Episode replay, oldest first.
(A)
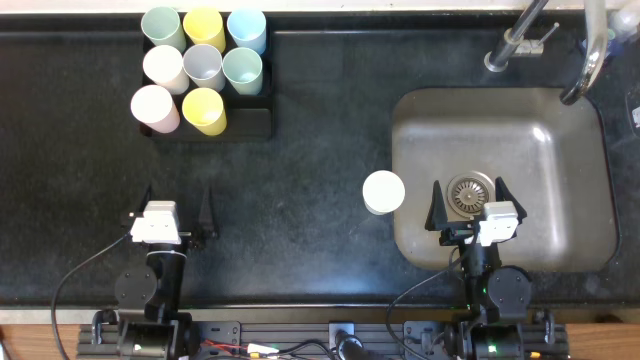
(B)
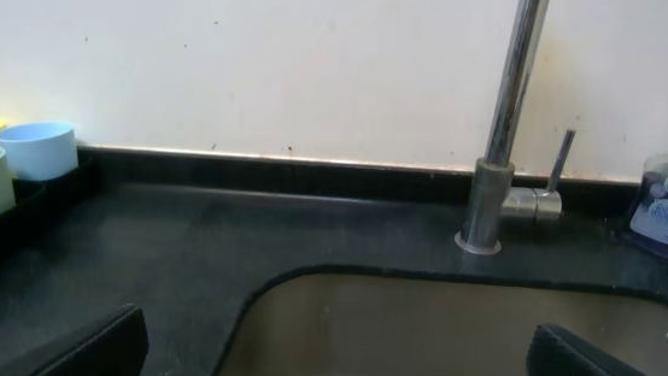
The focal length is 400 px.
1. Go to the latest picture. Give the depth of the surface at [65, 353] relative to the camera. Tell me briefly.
About 7cm.
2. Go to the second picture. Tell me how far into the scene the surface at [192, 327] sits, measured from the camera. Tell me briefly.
Depth: 31cm.
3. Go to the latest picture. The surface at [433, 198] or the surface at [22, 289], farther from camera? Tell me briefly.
The surface at [433, 198], I'd say.
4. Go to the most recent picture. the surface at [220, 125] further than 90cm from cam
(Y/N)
N
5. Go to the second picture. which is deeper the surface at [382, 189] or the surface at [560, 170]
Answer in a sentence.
The surface at [382, 189] is the farther one.
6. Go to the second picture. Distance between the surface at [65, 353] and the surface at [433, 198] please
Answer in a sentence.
The distance is about 46cm.
